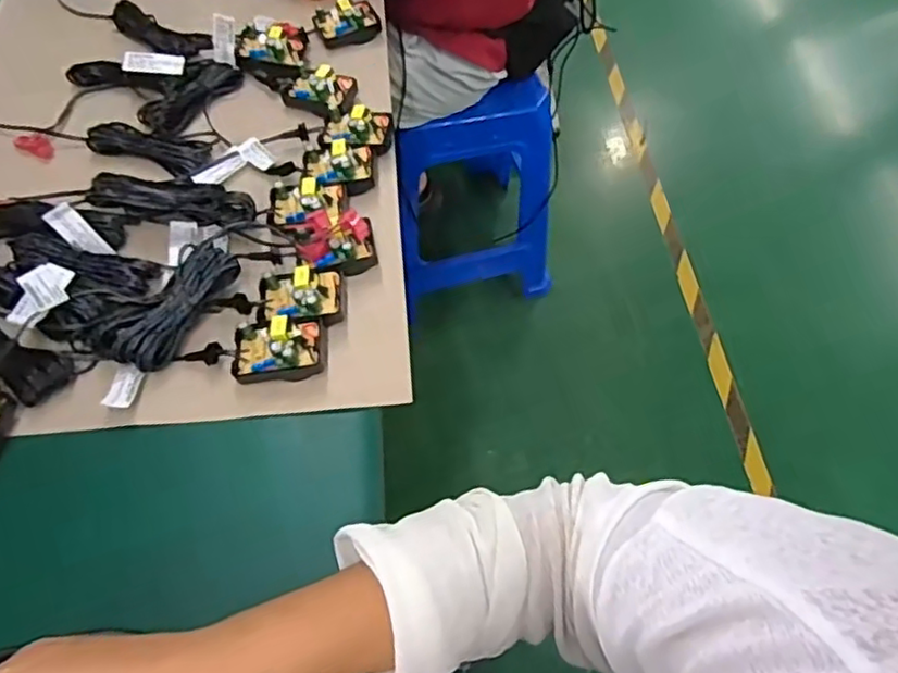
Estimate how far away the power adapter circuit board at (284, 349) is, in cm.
45.5
